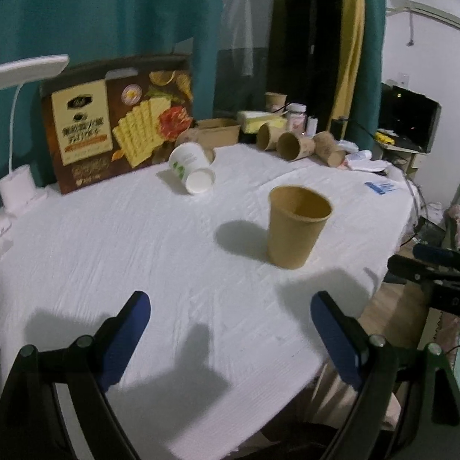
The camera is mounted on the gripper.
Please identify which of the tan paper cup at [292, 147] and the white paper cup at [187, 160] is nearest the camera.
white paper cup
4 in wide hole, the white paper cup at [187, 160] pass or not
yep
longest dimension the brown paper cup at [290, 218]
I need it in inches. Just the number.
3.8
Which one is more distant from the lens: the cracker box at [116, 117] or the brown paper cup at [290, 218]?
cracker box
